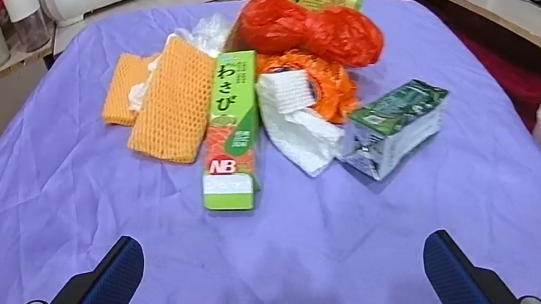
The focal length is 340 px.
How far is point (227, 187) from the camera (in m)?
0.260
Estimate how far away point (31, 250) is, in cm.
23.1
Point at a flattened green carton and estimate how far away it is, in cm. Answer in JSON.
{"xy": [397, 124], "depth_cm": 26.1}
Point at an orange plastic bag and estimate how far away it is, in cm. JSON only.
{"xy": [307, 29], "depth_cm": 35.6}
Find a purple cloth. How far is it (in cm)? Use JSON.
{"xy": [279, 275], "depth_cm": 22.9}
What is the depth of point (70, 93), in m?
0.404
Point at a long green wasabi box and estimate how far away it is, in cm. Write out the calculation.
Position in the image: (230, 135)
Endpoints: (207, 130), (258, 131)
Size in the image = √((258 - 207)² + (131 - 130)²) = 51 px
Real size ≈ 4.4 cm
Distance from the camera = focal length · real size / size in the image = 340 · 4.4 / 51 = 29.3 cm
